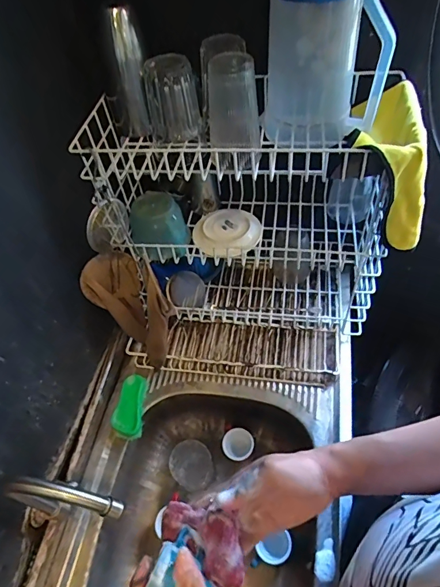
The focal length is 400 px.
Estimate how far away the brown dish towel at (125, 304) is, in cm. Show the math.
Edges: (83, 267), (167, 353)
Physical size ≈ 23.2 cm
Apparent size = √((167 − 83)² + (353 − 267)²) = 120 px
Depth = focal length × physical size / apparent size = 400 × 23.2 / 120 = 77.3 cm
